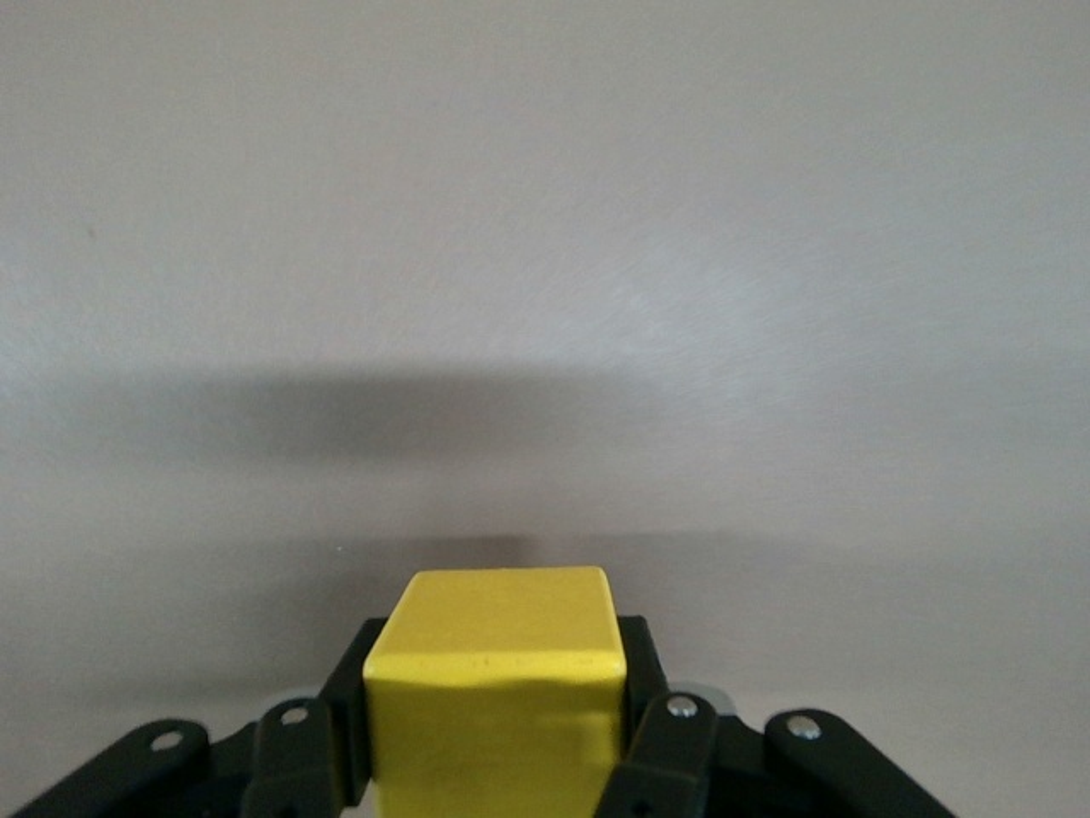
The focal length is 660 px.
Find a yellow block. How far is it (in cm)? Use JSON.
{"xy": [494, 668], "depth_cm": 12.7}
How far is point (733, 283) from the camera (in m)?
0.218
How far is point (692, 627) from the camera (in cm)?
22.4
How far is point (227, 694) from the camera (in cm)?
22.4
